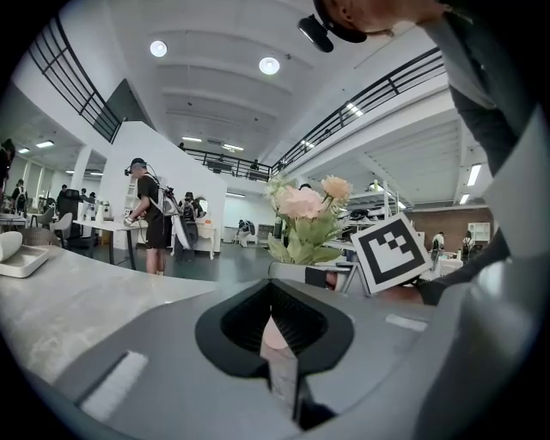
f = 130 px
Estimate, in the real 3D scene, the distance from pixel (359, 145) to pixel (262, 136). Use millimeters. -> 6218 millimeters.
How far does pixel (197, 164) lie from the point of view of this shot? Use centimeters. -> 310.6 centimeters.
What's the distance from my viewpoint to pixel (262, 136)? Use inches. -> 257.2 inches.
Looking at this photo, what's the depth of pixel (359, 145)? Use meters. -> 1.694 meters.
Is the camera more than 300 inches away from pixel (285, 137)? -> No.
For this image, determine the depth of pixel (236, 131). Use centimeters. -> 626.5 centimeters.
